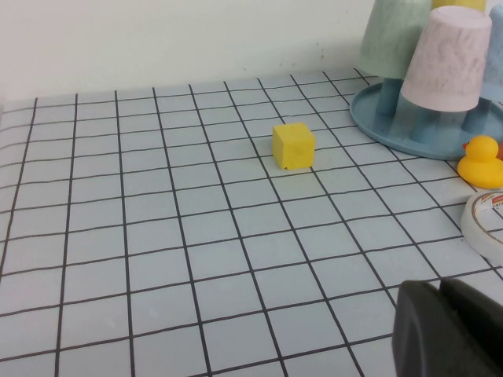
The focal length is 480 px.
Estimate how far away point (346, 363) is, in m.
0.318
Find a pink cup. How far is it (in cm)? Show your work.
Location: (444, 78)
Edges: (416, 51), (484, 66)
Size in pixels = √((484 - 416)² + (66 - 51)²) = 70 px
True size ≈ 6.6 cm
Distance = focal length × true size / size in pixels = 480 × 6.6 / 70 = 45.3 cm
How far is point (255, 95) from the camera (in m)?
0.634
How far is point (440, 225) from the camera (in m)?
0.433
